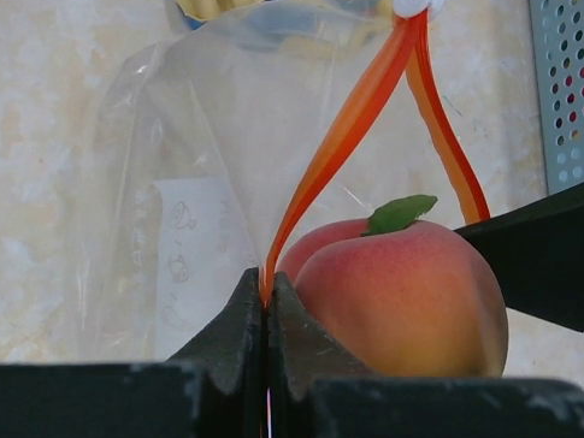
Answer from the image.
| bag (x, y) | column 199, row 175 |
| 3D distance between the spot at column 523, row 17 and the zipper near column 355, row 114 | 37.7 centimetres |
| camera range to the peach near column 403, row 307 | 12.5 centimetres |
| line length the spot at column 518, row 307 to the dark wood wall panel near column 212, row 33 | not in view |
